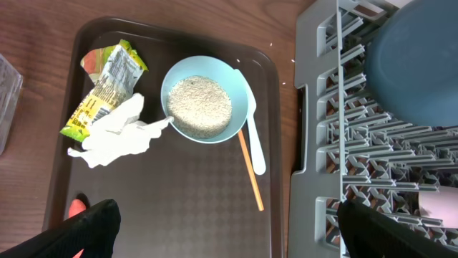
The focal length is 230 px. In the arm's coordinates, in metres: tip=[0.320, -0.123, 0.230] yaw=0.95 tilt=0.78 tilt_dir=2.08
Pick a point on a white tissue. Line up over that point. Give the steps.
White tissue: at (119, 137)
Going straight down, the gripper lands at: (160, 192)
Gap right in the picture ≈ -0.054 m
Gap up in the picture ≈ 0.063 m
Picture right, in the arm's axes = (cos(yaw), sin(yaw)) = (cos(0.95), sin(0.95)) = (0.582, 0.813)
Picture up, in the arm's axes = (-sin(yaw), cos(yaw)) = (-0.813, 0.582)
Move = gap right * picture right + gap up * picture up = -0.054 * (0.582, 0.813) + 0.063 * (-0.813, 0.582) = (-0.083, -0.007) m
Goal = tip + move = (0.320, -0.123) + (-0.083, -0.007) = (0.237, -0.130) m
Length of the move = sqrt((-0.083)^2 + (-0.007)^2) = 0.083 m
Lined up already (within 0.02 m)? 0.083 >= 0.02, so no
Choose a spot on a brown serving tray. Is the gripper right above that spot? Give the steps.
Brown serving tray: at (179, 185)
Going straight down, the gripper lands at: (160, 192)
Gap right in the picture ≈ 0.024 m
Gap up in the picture ≈ 0.009 m
Picture right, in the arm's axes = (cos(yaw), sin(yaw)) = (cos(0.95), sin(0.95)) = (0.582, 0.813)
Picture up, in the arm's axes = (-sin(yaw), cos(yaw)) = (-0.813, 0.582)
Move = gap right * picture right + gap up * picture up = 0.024 * (0.582, 0.813) + 0.009 * (-0.813, 0.582) = (0.007, 0.025) m
Goal = tip + move = (0.320, -0.123) + (0.007, 0.025) = (0.327, -0.098) m
Length of the move = sqrt(0.007^2 + 0.025^2) = 0.026 m
Lined up (within 0.02 m)? 0.026 >= 0.02, so no
